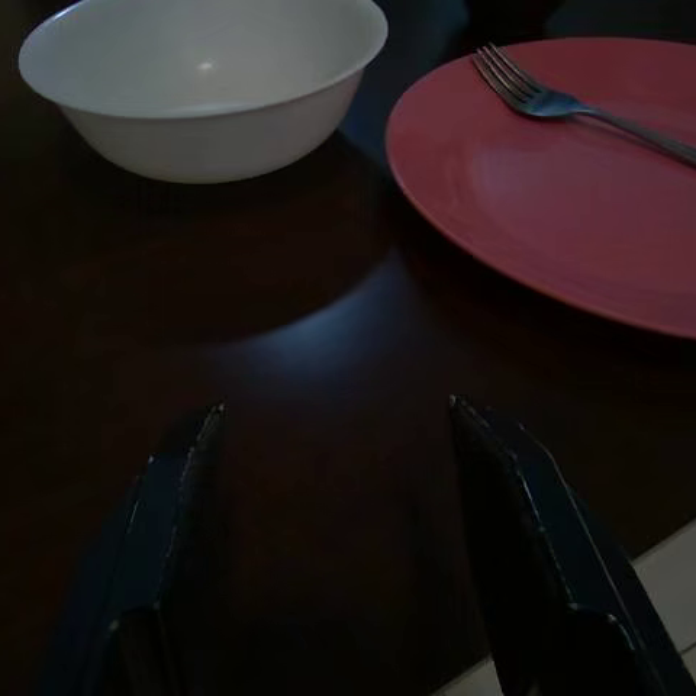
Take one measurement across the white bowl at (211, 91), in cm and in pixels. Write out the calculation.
True size ≈ 12.7 cm
Edges: (35, 91), (354, 91)
Size in pixels = 354 - 35 = 319 px
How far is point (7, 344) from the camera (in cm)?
21.3
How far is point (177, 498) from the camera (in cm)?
7.9
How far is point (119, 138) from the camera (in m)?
0.23
